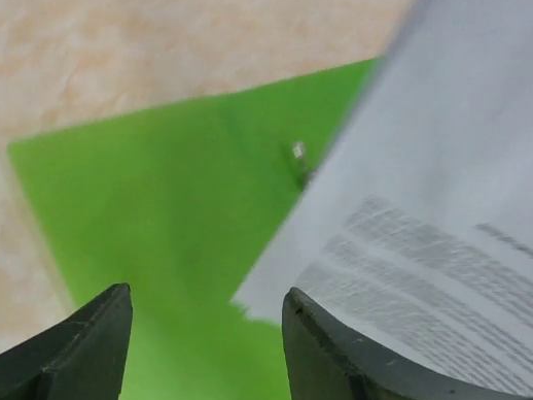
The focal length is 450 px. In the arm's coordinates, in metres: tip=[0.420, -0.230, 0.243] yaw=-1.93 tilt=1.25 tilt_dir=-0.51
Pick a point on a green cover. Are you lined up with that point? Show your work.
Green cover: at (164, 189)
Going straight down, the gripper lands at: (84, 356)
Error right in the image ~ 0.055 m
Error up in the image ~ 0.146 m
Image right, in the arm's axes = (cos(yaw), sin(yaw)) = (cos(-1.93), sin(-1.93)) = (-0.352, -0.936)
Image up, in the arm's axes = (-sin(yaw), cos(yaw)) = (0.936, -0.352)
Move = error right * image right + error up * image up = 0.055 * (-0.352, -0.936) + 0.146 * (0.936, -0.352) = (0.117, -0.103) m
Target = tip + move = (0.420, -0.230) + (0.117, -0.103) = (0.537, -0.333) m
Distance to move = sqrt(0.117**2 + (-0.103)**2) = 0.156 m
Lined up (within 0.02 m)? 0.156 >= 0.02, so no
